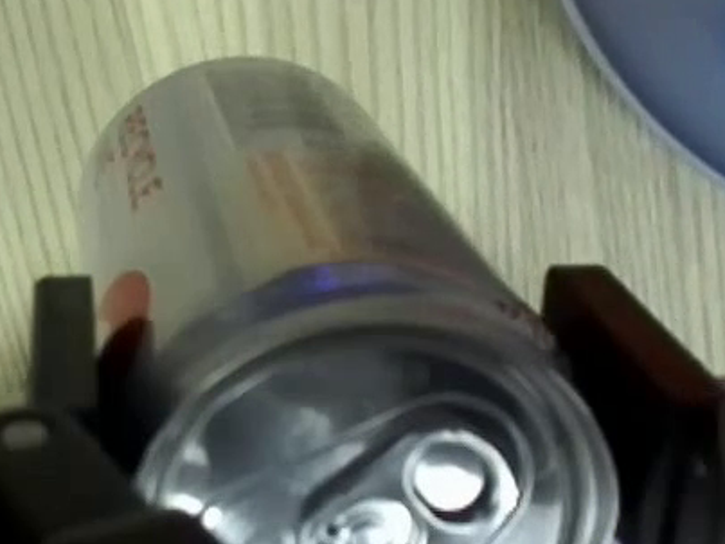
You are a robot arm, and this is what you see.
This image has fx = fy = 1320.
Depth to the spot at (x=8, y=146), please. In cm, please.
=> It's roughly 32.0 cm from the lens.
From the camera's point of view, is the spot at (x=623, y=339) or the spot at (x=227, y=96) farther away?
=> The spot at (x=227, y=96), it's more distant.
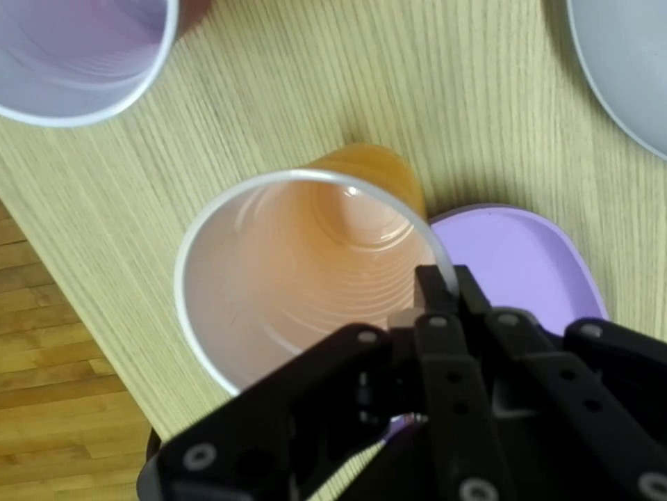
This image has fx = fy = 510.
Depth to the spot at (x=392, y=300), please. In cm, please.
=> It's roughly 22.1 cm from the lens.
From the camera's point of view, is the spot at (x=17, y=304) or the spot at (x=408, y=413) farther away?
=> The spot at (x=17, y=304), it's more distant.
